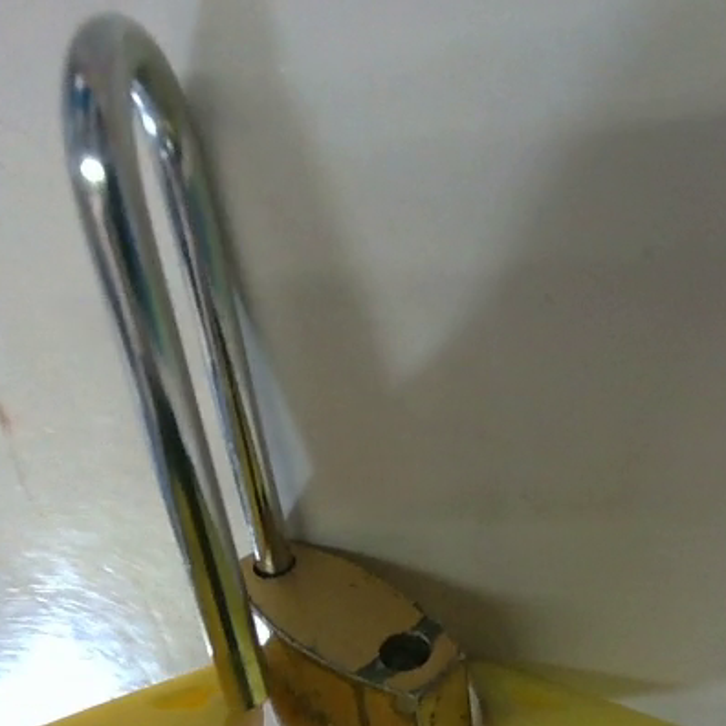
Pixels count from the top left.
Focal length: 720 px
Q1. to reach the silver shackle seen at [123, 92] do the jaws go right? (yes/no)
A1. no

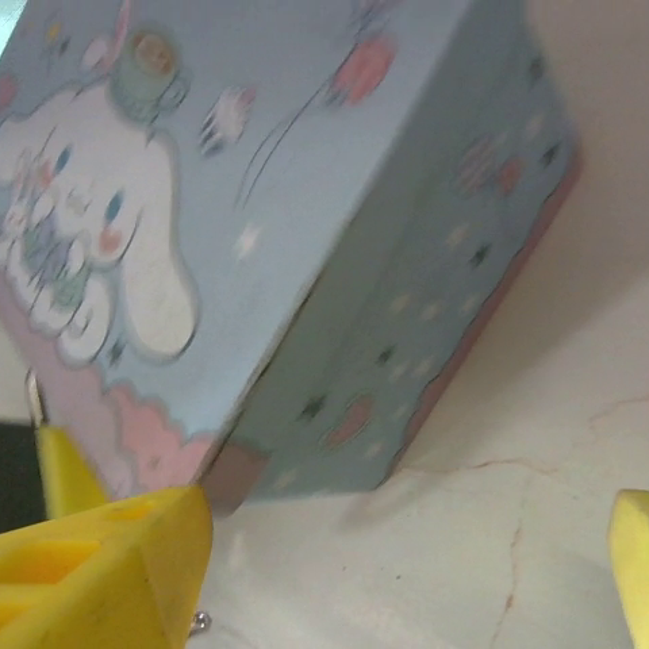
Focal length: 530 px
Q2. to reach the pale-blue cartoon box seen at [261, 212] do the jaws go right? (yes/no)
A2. no

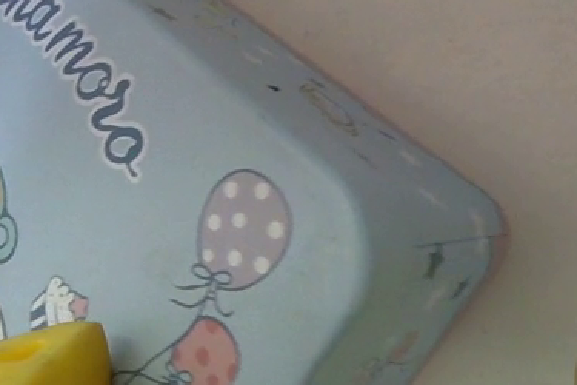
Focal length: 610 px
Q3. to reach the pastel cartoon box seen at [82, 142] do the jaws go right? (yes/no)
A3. no

